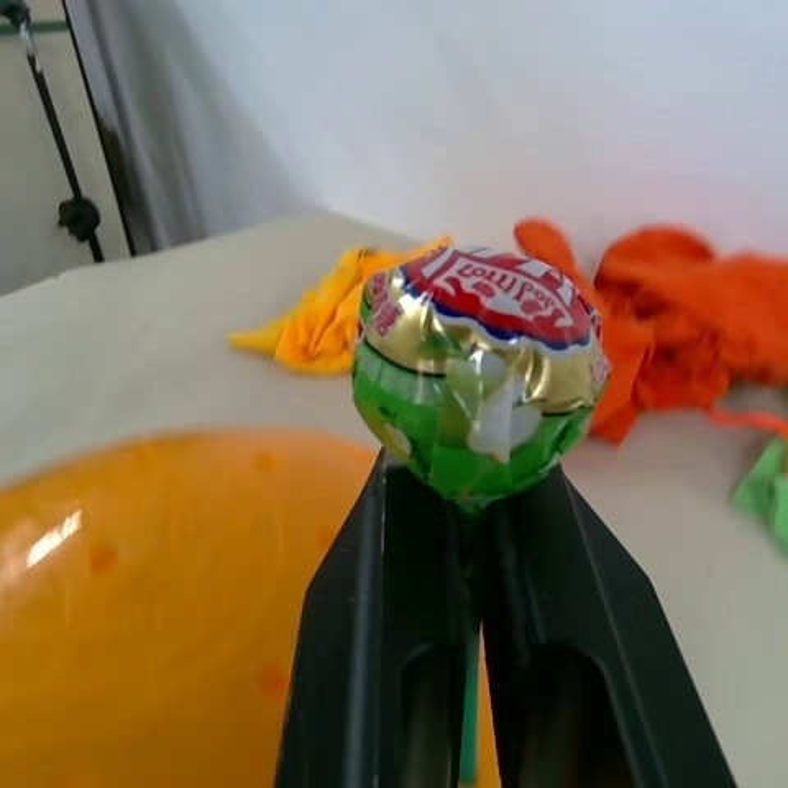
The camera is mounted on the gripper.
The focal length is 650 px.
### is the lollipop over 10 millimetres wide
yep

